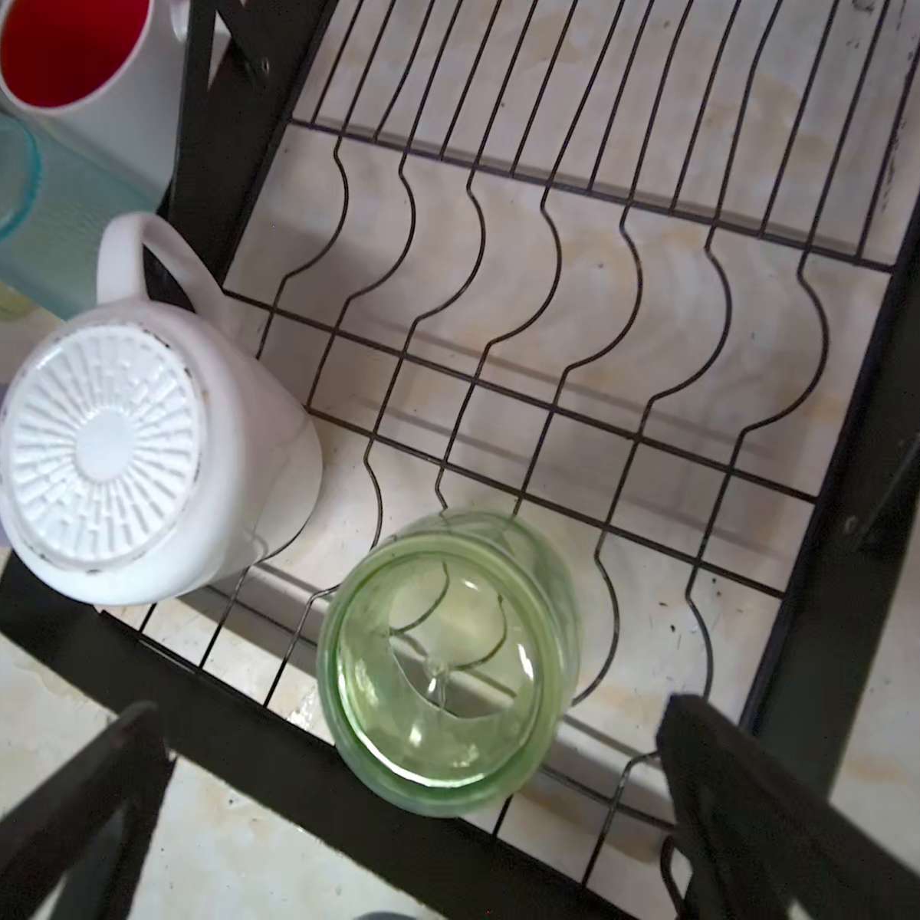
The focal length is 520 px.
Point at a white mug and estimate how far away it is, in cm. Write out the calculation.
Pixel: (156, 458)
Opposite edges: (56, 331), (224, 574)
Size in pixels = sqrt((224 - 56)^2 + (574 - 331)^2) = 295 px
Real size: about 9.2 cm
Distance from the camera = focal length * real size / size in pixels = 520 * 9.2 / 295 = 16.2 cm
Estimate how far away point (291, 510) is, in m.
0.211
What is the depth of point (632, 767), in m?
0.201
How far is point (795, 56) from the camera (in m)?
0.217
